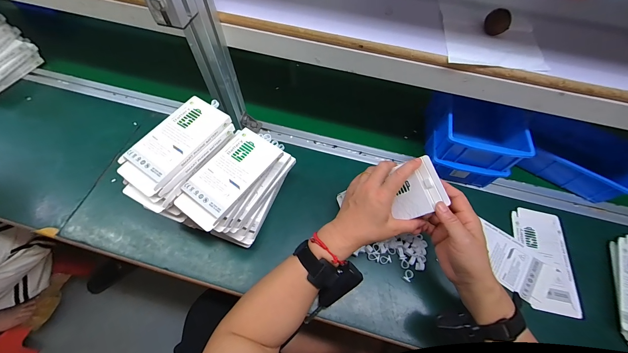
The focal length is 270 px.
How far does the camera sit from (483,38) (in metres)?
0.38

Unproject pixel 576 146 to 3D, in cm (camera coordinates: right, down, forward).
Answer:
(52.3, -5.9, 52.9)

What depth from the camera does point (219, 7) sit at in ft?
1.94

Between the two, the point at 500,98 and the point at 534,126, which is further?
the point at 534,126

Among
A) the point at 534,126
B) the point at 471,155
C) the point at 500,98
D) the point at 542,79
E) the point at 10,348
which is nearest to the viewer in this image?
the point at 542,79

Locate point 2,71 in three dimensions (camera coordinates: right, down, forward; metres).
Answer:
(-0.673, -0.227, 0.575)

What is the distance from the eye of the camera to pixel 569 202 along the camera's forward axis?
50.6 centimetres

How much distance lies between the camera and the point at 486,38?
37.7 cm

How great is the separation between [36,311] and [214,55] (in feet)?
3.68

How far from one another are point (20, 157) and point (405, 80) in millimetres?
745

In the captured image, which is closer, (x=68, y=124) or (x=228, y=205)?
(x=228, y=205)

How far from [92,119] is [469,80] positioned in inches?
28.42

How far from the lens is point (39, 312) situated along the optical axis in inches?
35.62

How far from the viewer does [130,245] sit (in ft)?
1.47

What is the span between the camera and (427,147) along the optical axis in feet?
1.74

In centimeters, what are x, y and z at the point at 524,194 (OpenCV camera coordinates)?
(40.7, 3.5, 51.3)

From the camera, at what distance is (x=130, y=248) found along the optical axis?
0.45 meters

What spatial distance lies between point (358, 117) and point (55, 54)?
29.75 inches

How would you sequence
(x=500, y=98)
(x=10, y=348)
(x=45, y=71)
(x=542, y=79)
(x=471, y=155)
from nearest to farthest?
(x=542, y=79)
(x=500, y=98)
(x=471, y=155)
(x=45, y=71)
(x=10, y=348)

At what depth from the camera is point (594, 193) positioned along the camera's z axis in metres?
0.50

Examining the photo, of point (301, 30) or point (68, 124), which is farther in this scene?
point (68, 124)

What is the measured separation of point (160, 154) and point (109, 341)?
3.177 ft

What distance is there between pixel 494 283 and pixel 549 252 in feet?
0.71
